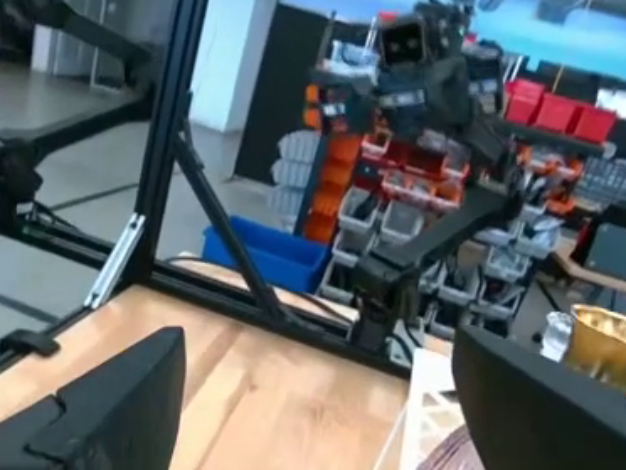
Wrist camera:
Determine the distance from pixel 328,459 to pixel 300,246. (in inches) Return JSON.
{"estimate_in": 81.0}
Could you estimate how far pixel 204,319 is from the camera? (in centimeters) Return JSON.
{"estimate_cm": 75.6}
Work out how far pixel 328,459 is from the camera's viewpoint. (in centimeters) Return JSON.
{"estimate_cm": 55.2}
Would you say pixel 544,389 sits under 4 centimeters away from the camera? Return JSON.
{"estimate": false}
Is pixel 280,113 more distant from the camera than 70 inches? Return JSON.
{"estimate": true}
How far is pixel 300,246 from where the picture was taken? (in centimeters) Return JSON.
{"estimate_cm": 260.0}
